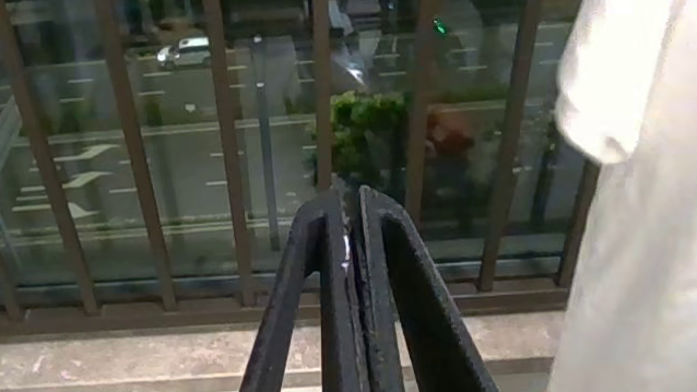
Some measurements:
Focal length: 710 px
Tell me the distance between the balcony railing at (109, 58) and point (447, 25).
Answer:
17.3 inches
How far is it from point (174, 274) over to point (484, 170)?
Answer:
20.4 inches
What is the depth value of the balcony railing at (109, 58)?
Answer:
36.0 inches
